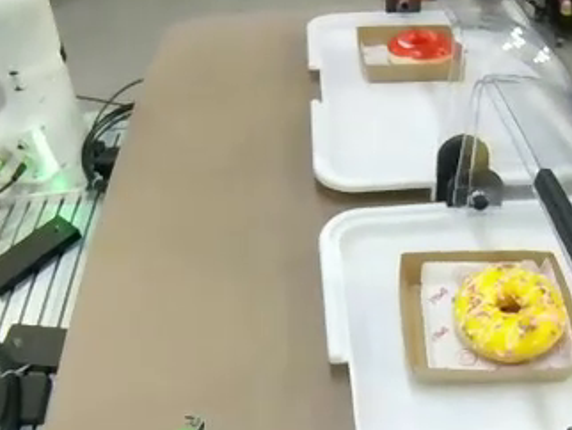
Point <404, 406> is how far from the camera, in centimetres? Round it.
Close to 48 centimetres.
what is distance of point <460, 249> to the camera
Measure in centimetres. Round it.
Depth: 56 centimetres.
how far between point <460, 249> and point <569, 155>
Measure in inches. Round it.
Looks like 6 inches.
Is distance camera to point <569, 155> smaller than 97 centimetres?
yes
